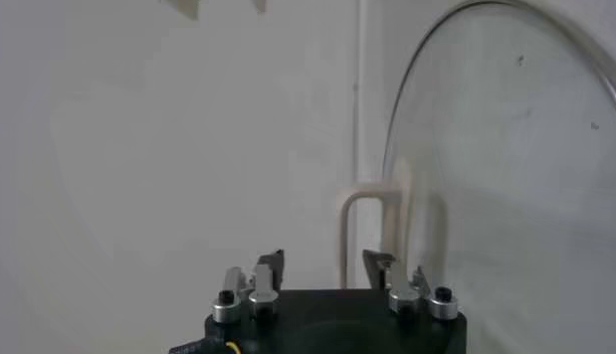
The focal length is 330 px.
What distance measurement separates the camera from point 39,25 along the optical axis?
515 mm

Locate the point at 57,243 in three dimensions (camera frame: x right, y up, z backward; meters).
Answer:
(-0.437, -0.115, -0.561)

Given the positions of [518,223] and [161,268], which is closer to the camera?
[518,223]

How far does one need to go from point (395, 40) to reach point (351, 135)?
0.242 meters

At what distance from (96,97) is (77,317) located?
1.290 feet

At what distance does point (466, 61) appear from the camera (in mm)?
171

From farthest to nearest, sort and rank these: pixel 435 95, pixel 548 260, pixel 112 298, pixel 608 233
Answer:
pixel 112 298 > pixel 435 95 > pixel 548 260 > pixel 608 233

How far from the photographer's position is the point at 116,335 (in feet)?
1.939

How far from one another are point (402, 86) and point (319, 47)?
0.292 m

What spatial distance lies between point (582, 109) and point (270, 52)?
1.612ft

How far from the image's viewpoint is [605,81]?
94mm

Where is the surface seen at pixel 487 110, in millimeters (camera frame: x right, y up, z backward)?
(84, 31, -152)

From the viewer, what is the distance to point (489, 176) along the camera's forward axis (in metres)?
0.152

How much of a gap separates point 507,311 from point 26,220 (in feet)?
2.313

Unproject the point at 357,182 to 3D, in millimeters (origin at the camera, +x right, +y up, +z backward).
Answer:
(83, -9, -544)

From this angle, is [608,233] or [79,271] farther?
[79,271]

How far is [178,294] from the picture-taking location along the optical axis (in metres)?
0.585

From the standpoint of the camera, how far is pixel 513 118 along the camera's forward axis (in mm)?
133

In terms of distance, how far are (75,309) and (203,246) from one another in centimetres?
26.2

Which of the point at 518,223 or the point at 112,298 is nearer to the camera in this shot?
the point at 518,223

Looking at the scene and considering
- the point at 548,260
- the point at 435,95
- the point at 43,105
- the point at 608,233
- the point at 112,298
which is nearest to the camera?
the point at 608,233

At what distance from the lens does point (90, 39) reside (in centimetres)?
51.9

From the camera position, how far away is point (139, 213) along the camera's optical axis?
562mm
